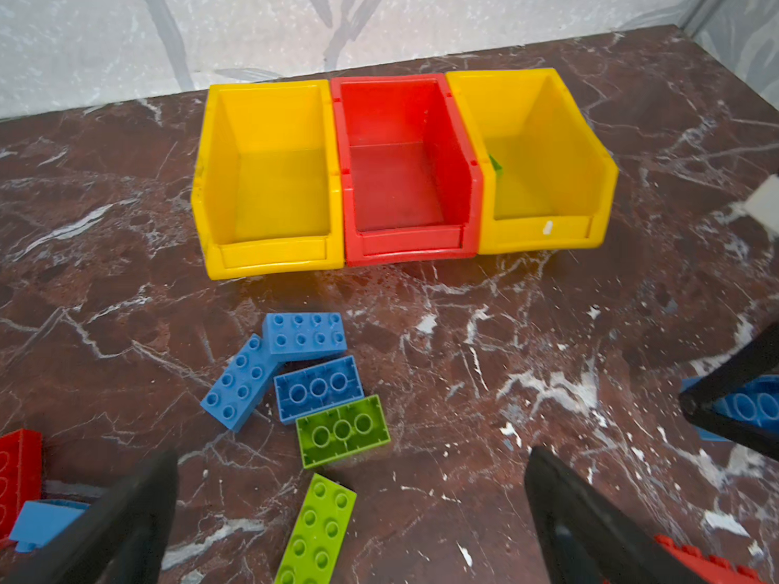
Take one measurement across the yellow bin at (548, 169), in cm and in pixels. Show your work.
Physical span ≈ 18.3 cm
Edge pixels: (522, 70), (554, 248)
Span in pixels = √((554 - 522)² + (248 - 70)²) = 181 px
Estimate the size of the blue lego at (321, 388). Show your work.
Physical span ≈ 6.6 cm
Edge pixels: (277, 401), (359, 378)
Span in pixels = √((359 - 277)² + (401 - 378)²) = 85 px
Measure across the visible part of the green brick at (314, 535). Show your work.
Physical span ≈ 3.2 cm
Edge pixels: (293, 528), (341, 545)
Span in pixels = √((341 - 293)² + (545 - 528)²) = 51 px
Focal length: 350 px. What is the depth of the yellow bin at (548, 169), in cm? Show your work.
Distance = focal length × physical span / span in pixels = 350 × 18.3 / 181 = 35.4 cm
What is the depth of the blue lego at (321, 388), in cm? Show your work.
Distance = focal length × physical span / span in pixels = 350 × 6.6 / 85 = 27.2 cm
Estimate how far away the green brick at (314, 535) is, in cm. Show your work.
Distance = focal length × physical span / span in pixels = 350 × 3.2 / 51 = 22.0 cm
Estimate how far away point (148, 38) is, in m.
0.440
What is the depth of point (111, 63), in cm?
45.2
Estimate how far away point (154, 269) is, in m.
0.343
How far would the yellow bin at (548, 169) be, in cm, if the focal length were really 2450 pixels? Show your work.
Distance = focal length × physical span / span in pixels = 2450 × 18.3 / 181 = 247.7 cm
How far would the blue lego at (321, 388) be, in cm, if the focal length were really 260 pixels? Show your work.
Distance = focal length × physical span / span in pixels = 260 × 6.6 / 85 = 20.2 cm
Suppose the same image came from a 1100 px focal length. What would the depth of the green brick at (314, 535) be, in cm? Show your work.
Distance = focal length × physical span / span in pixels = 1100 × 3.2 / 51 = 69.0 cm
